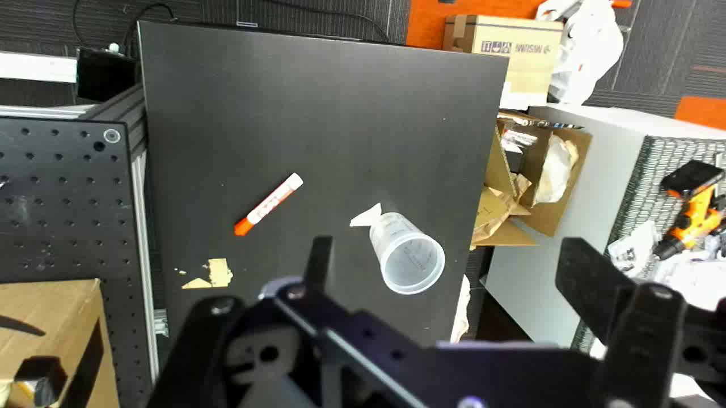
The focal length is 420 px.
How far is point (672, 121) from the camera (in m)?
1.251
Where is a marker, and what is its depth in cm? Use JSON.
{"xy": [267, 204], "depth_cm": 60.5}
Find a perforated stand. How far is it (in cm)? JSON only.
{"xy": [68, 190], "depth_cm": 44.7}
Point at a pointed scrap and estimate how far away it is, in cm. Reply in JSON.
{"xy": [366, 217], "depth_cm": 66.7}
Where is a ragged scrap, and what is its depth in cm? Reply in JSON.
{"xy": [219, 273], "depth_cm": 63.7}
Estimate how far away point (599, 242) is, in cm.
112.4
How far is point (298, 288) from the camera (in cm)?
11.6
